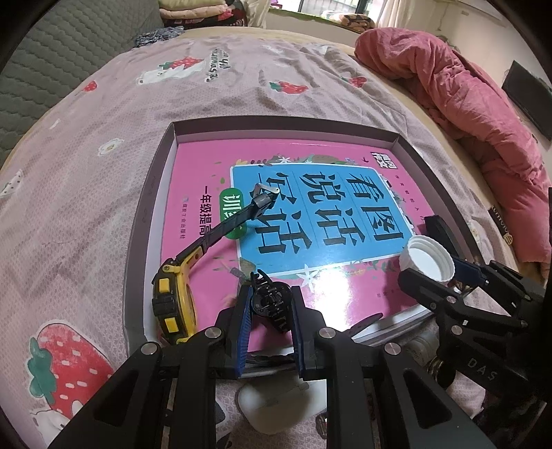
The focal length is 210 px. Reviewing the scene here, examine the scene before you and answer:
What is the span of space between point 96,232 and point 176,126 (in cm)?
13.7

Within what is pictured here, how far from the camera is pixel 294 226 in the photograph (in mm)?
166

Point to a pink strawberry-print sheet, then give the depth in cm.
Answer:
[104,138], 19.4 cm

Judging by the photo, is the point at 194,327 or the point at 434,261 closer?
the point at 194,327

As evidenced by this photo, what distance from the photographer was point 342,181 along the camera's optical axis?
0.671ft

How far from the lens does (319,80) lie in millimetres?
362

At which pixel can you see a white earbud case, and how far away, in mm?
[276, 404], 96 mm

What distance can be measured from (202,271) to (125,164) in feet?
0.51

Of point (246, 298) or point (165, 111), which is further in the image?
point (165, 111)

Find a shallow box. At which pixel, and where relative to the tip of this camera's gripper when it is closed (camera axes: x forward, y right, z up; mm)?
(148, 193), offset (9, -93, 67)

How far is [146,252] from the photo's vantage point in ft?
0.41

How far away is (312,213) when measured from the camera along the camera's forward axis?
0.576 feet

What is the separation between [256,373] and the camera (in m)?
0.09

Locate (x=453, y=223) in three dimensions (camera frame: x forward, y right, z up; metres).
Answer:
(0.180, 0.209, 0.015)

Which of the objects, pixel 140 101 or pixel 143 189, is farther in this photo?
pixel 140 101

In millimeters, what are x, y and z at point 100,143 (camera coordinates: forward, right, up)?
(189, -223, 121)

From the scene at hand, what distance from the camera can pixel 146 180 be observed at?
13.8 centimetres

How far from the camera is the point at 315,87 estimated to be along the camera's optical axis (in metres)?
0.34

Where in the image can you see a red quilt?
(466,104)

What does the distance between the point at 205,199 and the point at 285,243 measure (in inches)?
2.99

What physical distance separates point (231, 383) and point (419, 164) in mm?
310
